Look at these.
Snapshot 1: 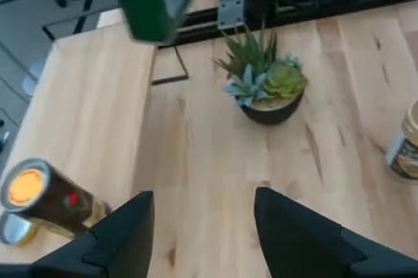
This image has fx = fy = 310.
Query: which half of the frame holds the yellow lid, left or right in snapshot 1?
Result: left
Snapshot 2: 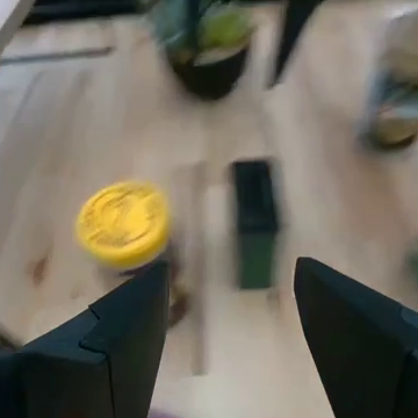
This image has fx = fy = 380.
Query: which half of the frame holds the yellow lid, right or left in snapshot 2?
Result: left
